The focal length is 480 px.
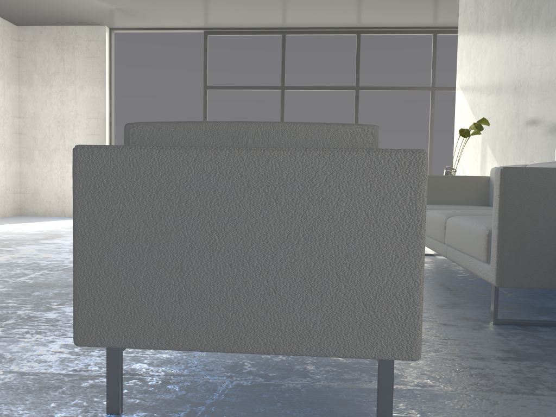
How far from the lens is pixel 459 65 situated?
16.6ft

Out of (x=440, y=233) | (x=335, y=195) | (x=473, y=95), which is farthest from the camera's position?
(x=473, y=95)

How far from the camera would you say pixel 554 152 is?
3014 mm

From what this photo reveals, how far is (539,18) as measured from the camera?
3.24 m

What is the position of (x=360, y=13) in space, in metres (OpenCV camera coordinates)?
(0.96, -2.27, 5.61)

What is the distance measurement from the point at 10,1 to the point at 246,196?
581cm

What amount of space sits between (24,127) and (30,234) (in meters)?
2.60

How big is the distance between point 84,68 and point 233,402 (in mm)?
6127

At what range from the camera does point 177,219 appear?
1.01 meters

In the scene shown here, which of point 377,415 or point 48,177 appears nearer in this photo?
point 377,415

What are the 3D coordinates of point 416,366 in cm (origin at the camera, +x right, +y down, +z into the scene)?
(40, 45, 138)

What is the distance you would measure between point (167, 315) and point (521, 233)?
1.33 metres

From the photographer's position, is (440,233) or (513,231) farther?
(440,233)

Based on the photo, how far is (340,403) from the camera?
1.14 m

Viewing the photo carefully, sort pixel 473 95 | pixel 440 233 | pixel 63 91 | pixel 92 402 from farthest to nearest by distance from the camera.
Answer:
pixel 63 91 > pixel 473 95 > pixel 440 233 > pixel 92 402

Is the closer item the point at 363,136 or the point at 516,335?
the point at 363,136

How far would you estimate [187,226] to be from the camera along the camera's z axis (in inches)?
39.9

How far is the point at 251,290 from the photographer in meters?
1.01

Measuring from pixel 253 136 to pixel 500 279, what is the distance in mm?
1181

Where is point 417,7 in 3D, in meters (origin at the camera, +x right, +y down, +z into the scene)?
(1.57, -2.25, 5.40)

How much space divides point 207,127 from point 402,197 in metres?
0.45

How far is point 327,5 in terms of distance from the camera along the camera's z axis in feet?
17.7

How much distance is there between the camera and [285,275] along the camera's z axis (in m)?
1.00
